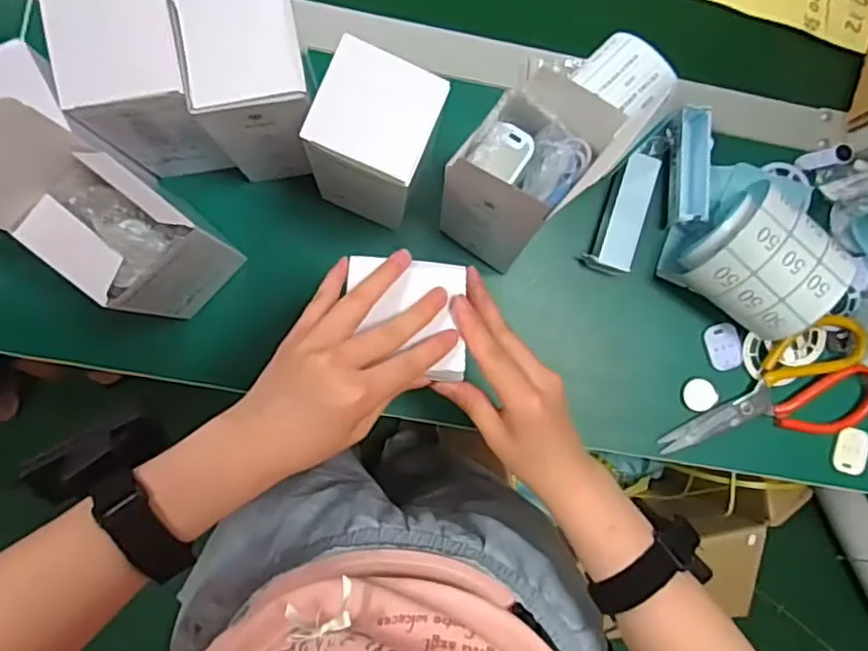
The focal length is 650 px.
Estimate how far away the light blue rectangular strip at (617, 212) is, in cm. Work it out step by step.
Edges: (639, 151), (604, 271)
Real span ≈ 10.8 cm
Span in the image = sqrt((639 - 604)^2 + (271 - 151)^2) = 125 px
Depth = focal length * real span / span in the image = 650 * 10.8 / 125 = 56.2 cm
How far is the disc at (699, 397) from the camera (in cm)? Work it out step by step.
Edges: (680, 396), (719, 396)
Real span ≈ 3.4 cm
Span in the image = 719 - 680 = 39 px
Depth = focal length * real span / span in the image = 650 * 3.4 / 39 = 56.7 cm
